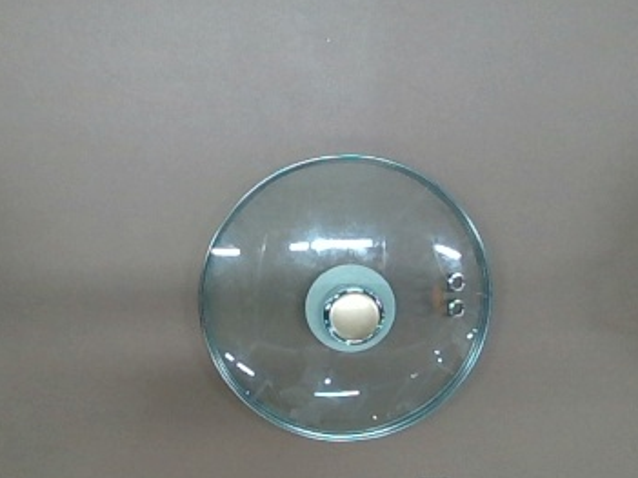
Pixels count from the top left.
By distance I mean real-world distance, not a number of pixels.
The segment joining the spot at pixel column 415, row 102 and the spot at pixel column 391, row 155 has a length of 2 in.
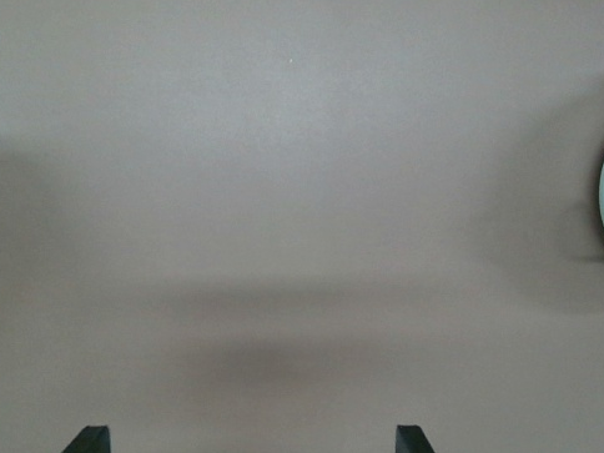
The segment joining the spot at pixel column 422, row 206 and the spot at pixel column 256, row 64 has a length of 10 in.
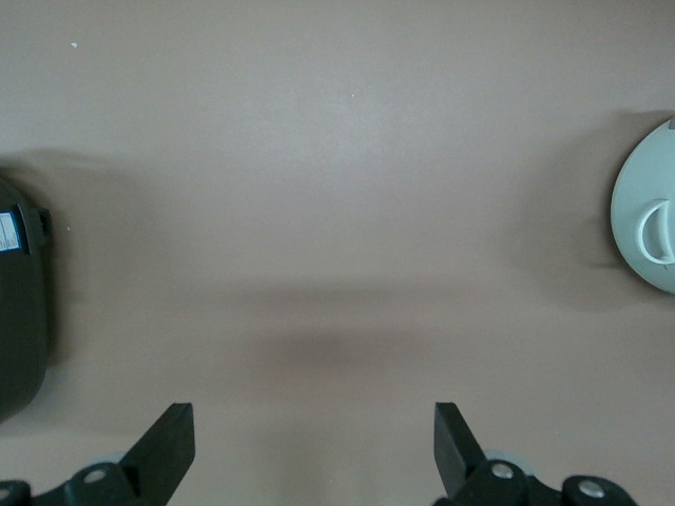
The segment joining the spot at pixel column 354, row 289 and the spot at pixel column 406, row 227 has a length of 4 in.
